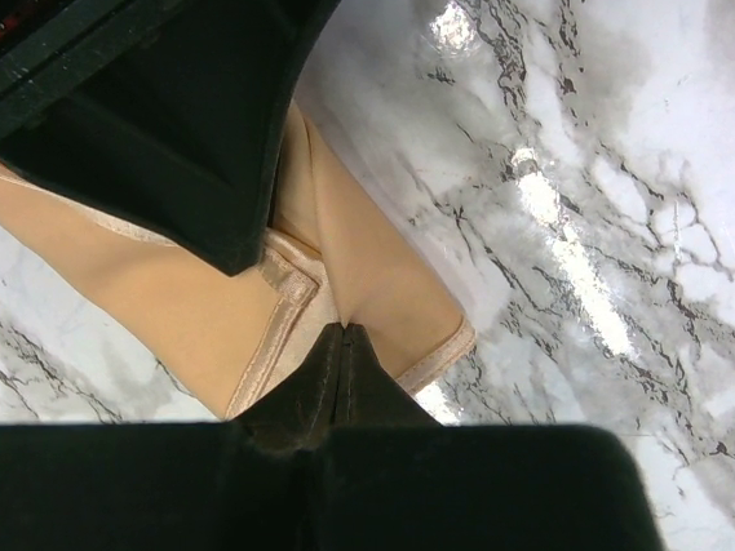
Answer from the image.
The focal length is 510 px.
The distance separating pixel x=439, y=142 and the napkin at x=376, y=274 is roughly 0.045 metres.
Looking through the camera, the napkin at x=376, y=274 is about 0.147 metres away.
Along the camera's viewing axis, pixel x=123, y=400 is 0.202 metres out.
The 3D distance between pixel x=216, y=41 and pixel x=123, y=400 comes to 0.157 metres.
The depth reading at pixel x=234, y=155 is 0.121 metres.
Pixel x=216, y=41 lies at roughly 0.097 metres from the camera.
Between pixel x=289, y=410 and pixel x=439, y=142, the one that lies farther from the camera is pixel x=439, y=142.
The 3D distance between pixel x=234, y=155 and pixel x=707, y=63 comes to 0.129 metres.
